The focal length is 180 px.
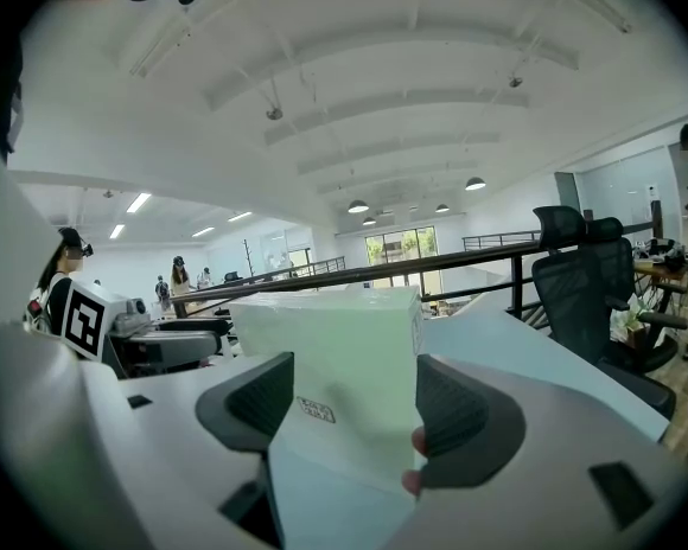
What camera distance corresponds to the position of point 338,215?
6821mm

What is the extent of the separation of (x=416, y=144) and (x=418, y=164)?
112.1cm

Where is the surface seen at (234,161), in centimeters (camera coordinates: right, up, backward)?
(-197.8, 198.0, -256.2)

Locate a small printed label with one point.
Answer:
[316, 411]

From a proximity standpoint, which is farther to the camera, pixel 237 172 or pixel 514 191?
pixel 514 191

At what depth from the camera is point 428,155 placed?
4095mm

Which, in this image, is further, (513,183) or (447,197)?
(447,197)

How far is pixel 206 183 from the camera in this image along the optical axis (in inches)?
83.96

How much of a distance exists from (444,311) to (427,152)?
6.680 m

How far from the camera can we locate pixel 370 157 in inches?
158.33

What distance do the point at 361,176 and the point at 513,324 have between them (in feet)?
18.369

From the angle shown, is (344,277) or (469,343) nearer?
(469,343)

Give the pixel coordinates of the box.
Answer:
[344,349]

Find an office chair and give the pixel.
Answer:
[580, 277]

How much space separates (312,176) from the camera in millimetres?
4573

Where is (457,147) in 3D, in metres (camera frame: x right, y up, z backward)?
(3.009, 3.412, -3.578)

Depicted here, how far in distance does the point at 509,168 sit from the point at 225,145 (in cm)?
655.9

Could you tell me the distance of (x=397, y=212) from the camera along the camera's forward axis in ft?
20.633

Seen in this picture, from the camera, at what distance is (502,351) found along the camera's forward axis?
0.421 m

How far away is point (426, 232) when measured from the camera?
6.291m
